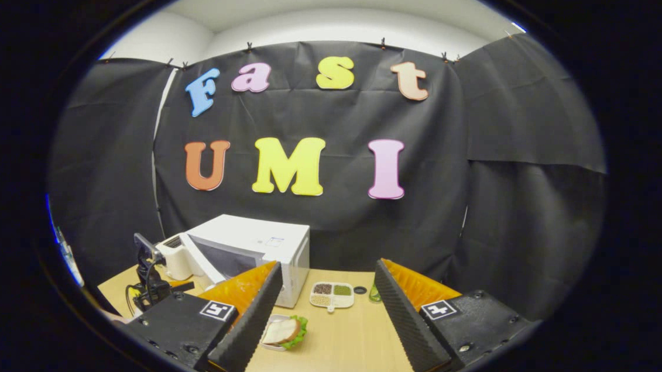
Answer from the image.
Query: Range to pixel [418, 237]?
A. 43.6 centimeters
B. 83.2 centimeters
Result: B.
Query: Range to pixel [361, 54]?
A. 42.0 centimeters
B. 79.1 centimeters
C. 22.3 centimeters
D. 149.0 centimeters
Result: B.
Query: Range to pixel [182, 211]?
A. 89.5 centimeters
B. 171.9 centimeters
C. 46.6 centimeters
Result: A.
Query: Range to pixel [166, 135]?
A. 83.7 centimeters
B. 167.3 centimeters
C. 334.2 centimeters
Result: A.
